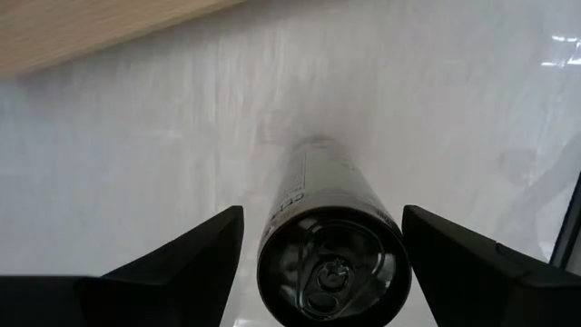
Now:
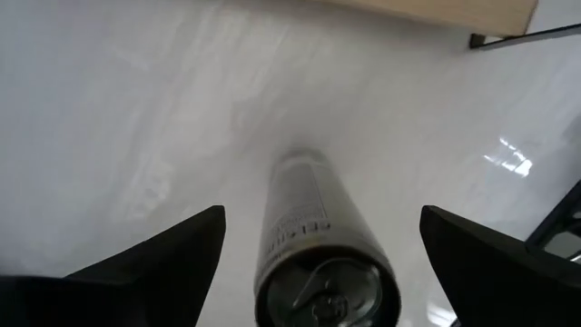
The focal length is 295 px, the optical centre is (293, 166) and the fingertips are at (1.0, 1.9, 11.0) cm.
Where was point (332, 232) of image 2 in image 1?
[305, 200]
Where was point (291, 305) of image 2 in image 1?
[293, 279]
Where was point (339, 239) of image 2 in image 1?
[312, 204]
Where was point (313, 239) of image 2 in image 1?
[288, 212]
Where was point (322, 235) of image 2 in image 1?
[296, 206]
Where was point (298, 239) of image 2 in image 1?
[277, 218]
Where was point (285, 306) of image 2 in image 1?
[287, 281]
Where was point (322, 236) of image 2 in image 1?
[296, 207]
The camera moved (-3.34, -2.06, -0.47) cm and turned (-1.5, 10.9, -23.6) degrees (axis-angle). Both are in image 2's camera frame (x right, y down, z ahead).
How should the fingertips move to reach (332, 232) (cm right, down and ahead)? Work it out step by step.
Match in image 1: (305, 200)
Lens distortion: small
With the camera's turn undone = (305, 200) rotated by (1.5, -10.9, 23.6) degrees = (237, 183)
Shift in x = 237 - 332 = -95 px
Pixels from centre = 237 - 293 = -56 px
Depth = (focal length × move right - pixels from centre × move ahead) / shift = (295 × (-3.34) - (-56) × (-0.47)) / (-95) = (-985.3 - 26.32) / (-95) = -1011.62 / (-95) = 10.6 cm
Right of the camera = (x - centre x) × depth / focal length = (332 - 293) × 10.6 / 295 = 1.4 cm
Down from the camera = (y - centre y) × depth / focal length = (232 - 166) × 10.6 / 295 = 2.4 cm
From the fingertips = (right, down, depth) - fingertips = (1.4, 2.4, 10.6) - (1.0, 1.9, 11.0) = (0.4, 0.5, -0.4) cm
Between the fingers? yes
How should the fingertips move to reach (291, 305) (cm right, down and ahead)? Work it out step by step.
Match in image 1: (293, 279)
Lens distortion: small
With the camera's turn undone = (293, 279) rotated by (1.5, -10.9, 23.6) degrees = (193, 253)
Shift in x = 193 - 291 = -98 px
Pixels from centre = 193 - 293 = -100 px
Depth = (focal length × move right - pixels from centre × move ahead) / shift = (295 × (-3.34) - (-100) × (-0.47)) / (-98) = (-985.3 - 47) / (-98) = -1032.3 / (-98) = 10.5 cm
Right of the camera = (x - centre x) × depth / focal length = (291 - 293) × 10.5 / 295 = -0.1 cm
Down from the camera = (y - centre y) × depth / focal length = (305 - 166) × 10.5 / 295 = 4.9 cm
From the fingertips = (right, down, depth) - fingertips = (-0.1, 4.9, 10.5) - (1.0, 1.9, 11.0) = (-1.1, 3.0, -0.5) cm
Between the fingers? no
